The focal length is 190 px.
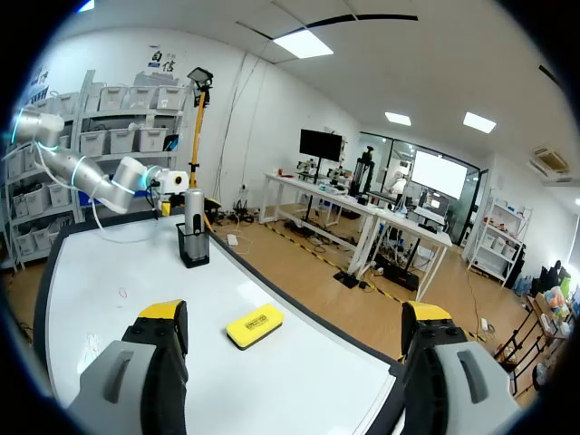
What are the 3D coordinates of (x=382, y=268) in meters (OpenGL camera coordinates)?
(1.081, -0.574, -2.124)

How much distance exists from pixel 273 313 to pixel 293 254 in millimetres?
1869

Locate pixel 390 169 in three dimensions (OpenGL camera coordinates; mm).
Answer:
(2886, 1602, -5126)

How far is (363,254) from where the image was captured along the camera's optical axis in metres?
1.861

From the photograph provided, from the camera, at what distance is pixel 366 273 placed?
6.705ft

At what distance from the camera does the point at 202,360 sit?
221 millimetres

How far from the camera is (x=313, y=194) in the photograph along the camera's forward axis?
207.5 centimetres

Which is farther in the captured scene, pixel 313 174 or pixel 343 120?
pixel 343 120

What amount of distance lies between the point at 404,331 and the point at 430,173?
83.24 inches

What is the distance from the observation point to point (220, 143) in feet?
8.042

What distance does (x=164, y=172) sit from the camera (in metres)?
0.444

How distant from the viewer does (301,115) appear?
11.194 ft

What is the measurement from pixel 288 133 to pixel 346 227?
6.832ft

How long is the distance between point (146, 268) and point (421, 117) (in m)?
4.849

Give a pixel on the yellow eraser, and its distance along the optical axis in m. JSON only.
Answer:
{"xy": [255, 324], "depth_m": 0.296}

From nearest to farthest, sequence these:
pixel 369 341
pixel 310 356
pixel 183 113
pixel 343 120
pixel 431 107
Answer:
pixel 310 356
pixel 369 341
pixel 183 113
pixel 431 107
pixel 343 120

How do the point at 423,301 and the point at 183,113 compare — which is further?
the point at 423,301

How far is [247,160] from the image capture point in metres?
2.913
